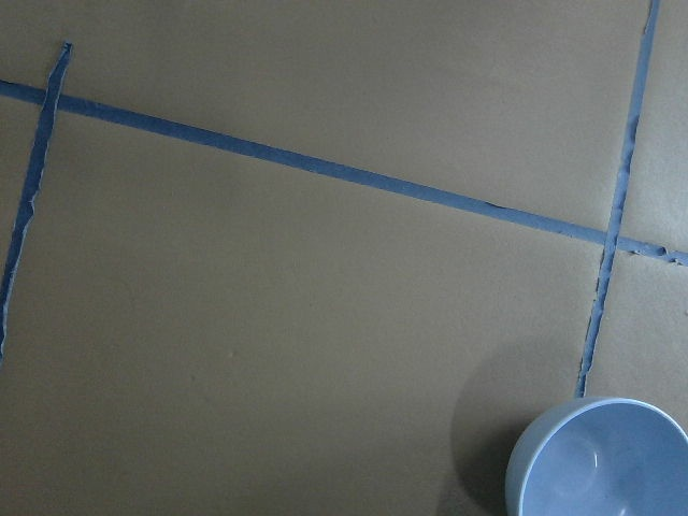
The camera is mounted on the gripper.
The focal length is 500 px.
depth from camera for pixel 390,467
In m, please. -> 0.355 m.
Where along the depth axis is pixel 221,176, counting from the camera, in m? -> 0.332 m.
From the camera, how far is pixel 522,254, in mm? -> 372 mm.
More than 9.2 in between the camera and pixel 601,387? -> Yes.
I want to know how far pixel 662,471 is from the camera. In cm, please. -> 35.2 cm.
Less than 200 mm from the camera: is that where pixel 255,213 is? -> No.
